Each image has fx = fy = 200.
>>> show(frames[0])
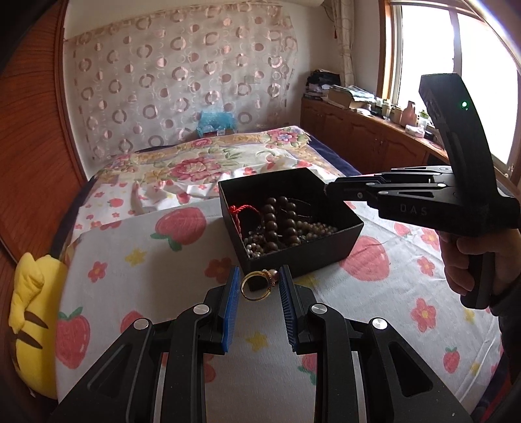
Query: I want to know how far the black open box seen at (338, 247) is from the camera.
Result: 20 centimetres.
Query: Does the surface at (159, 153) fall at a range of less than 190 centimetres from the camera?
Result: Yep.
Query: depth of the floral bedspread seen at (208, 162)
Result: 104 centimetres.
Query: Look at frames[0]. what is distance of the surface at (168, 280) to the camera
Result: 20 centimetres.
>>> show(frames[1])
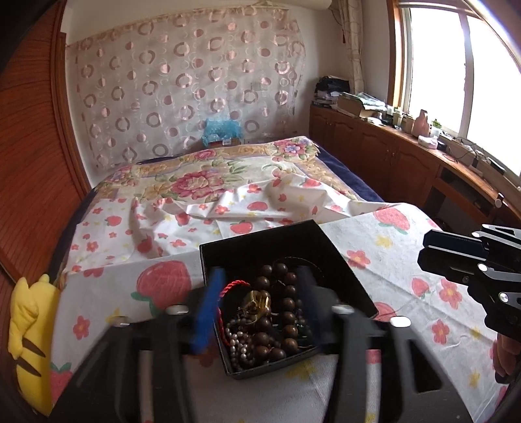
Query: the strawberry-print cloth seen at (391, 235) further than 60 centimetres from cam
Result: Nope.
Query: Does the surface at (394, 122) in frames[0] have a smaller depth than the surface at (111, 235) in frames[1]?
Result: Nope.
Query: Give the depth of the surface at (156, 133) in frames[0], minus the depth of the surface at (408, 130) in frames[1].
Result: 49 centimetres.
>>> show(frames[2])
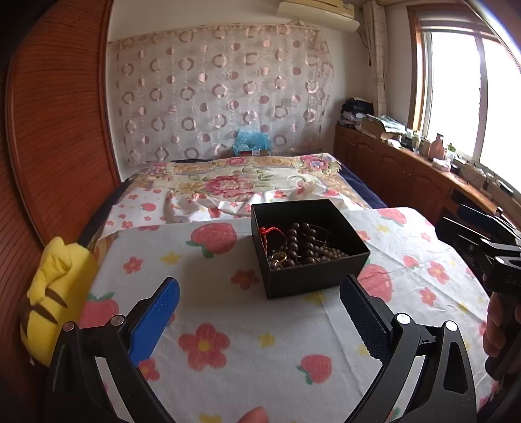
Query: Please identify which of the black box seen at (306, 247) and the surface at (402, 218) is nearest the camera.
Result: The black box seen at (306, 247).
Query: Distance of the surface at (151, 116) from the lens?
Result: 160 centimetres.
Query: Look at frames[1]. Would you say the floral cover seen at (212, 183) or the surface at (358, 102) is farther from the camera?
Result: The surface at (358, 102).
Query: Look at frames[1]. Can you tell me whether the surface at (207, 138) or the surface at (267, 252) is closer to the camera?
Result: The surface at (267, 252).
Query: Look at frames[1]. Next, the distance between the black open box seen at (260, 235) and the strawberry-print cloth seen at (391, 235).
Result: 23 centimetres.
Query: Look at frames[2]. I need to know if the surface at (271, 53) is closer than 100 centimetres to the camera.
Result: Nope.
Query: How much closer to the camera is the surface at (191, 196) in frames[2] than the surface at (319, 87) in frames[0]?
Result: 78 centimetres.
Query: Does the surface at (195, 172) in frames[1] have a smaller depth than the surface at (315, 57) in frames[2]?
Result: Yep.
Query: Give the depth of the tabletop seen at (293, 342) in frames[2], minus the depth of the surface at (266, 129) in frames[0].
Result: -184 centimetres.
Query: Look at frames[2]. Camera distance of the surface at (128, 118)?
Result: 153 centimetres.
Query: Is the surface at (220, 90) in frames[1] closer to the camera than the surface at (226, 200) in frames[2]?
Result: Nope.
